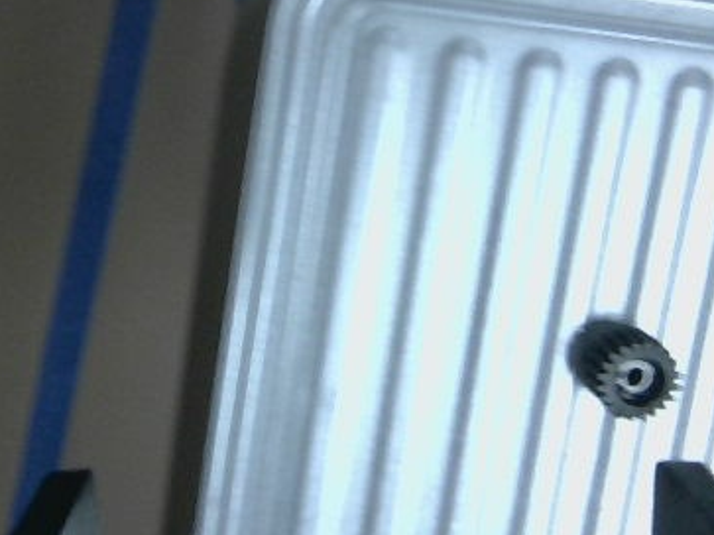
what's the side-to-side gap from the fingers to the tray gear located at 630,374
No need to be exact.
Just about 71 millimeters to the right.
How far is the fingertip position from the ribbed metal tray located at 416,274? No need to be exact.
70 millimeters.
With 40 millimeters more along my pointing direction, would I still be short of the tray gear located at 630,374?
Yep.
